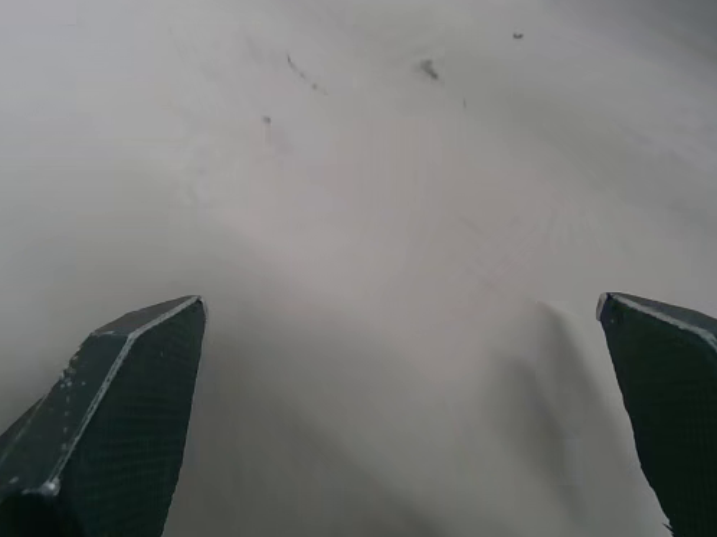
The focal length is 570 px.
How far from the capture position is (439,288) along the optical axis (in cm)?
12.1

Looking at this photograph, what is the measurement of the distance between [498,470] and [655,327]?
0.037 m

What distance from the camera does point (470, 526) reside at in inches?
3.75

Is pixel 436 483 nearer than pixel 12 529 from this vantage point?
No

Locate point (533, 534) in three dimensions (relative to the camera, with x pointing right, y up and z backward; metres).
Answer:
(0.030, -0.045, -0.095)

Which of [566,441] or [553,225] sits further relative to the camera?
[553,225]

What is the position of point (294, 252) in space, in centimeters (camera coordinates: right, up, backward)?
(-1.4, 0.3, -12.3)

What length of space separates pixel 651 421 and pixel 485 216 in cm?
6.2

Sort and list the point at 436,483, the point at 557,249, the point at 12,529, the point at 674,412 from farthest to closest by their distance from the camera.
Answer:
the point at 557,249 → the point at 436,483 → the point at 674,412 → the point at 12,529

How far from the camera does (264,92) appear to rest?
0.152 meters

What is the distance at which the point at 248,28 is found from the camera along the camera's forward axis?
0.544ft

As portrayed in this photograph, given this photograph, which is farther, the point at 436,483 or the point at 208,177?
the point at 208,177

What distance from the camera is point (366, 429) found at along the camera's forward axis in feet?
0.335

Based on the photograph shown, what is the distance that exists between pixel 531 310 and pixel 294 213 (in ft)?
0.184

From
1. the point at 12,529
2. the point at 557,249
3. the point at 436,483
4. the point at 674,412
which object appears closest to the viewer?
the point at 12,529

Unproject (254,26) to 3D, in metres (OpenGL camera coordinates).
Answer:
(-0.030, 0.071, -0.166)

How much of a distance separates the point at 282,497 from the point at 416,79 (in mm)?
120

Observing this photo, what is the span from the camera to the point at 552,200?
0.139 meters

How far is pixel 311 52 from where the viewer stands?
0.538 ft

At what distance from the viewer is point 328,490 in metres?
0.096

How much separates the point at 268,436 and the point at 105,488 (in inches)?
1.51

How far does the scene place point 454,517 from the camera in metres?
0.096
